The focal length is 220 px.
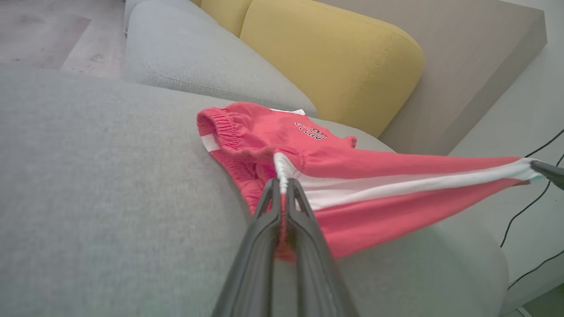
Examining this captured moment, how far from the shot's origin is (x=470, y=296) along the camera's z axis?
24.8 centimetres

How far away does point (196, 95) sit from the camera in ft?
1.113

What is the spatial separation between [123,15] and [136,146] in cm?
272.4

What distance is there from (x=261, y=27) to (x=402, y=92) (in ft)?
2.888

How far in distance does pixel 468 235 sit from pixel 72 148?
549 millimetres

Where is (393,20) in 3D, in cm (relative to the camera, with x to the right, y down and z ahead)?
(49.0, -64.6, 92.0)

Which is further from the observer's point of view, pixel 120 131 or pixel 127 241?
pixel 120 131

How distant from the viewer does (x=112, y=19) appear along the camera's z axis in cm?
176.2

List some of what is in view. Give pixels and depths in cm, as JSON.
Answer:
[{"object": "grey cushion", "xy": [198, 61], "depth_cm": 55.2}, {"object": "yellow back cushion", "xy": [334, 57], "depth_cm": 78.3}]

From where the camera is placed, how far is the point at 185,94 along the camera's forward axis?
32.5 cm

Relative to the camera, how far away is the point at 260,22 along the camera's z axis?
4.036 ft

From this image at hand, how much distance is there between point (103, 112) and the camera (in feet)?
0.673

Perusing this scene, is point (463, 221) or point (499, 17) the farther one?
point (499, 17)

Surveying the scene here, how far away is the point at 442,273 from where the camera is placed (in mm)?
249

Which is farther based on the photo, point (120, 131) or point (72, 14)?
point (72, 14)

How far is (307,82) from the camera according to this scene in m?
0.882

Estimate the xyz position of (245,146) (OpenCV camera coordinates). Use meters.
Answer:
(-0.032, -0.019, 0.193)

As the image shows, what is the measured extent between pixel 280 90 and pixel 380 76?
1.089 ft
